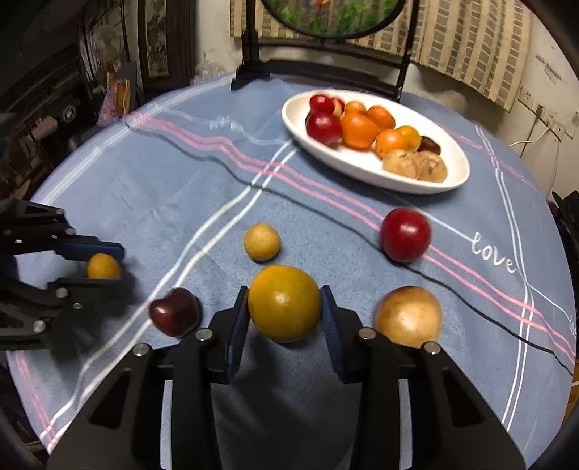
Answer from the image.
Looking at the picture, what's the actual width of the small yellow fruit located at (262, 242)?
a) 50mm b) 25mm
b) 25mm
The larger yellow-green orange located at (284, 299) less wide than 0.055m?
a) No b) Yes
b) Yes
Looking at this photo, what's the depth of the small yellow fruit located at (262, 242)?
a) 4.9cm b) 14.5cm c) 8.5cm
b) 14.5cm
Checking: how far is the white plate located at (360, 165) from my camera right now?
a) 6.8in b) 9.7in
a) 6.8in
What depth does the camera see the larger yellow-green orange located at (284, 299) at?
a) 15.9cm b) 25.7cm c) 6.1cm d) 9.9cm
d) 9.9cm
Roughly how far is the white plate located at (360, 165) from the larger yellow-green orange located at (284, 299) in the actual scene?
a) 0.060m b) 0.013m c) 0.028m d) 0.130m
d) 0.130m
